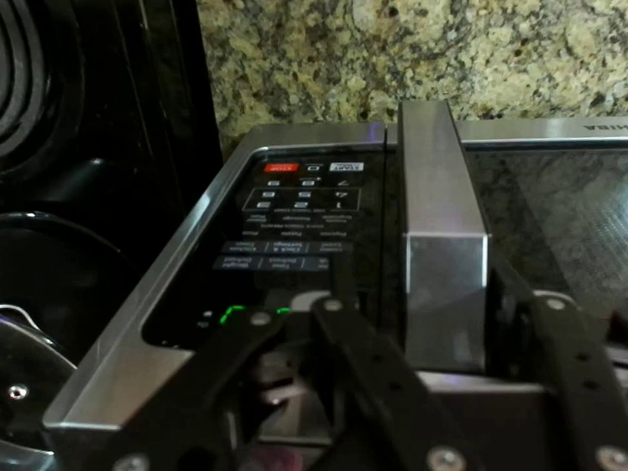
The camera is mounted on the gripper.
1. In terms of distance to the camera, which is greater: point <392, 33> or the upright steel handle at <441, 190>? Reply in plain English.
My answer is point <392, 33>.
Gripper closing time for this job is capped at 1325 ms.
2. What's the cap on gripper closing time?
1325 ms
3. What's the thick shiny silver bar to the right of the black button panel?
A door handle
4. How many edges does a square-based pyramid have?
Eight edges
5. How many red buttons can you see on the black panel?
Just one
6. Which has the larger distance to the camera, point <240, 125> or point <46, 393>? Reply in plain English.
Probably point <240, 125>.
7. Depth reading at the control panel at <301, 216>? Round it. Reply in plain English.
Maybe 0.24 m.
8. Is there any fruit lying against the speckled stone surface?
No, there's no fruit against the stone.
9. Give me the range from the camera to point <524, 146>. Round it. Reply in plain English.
Close to 0.31 m.
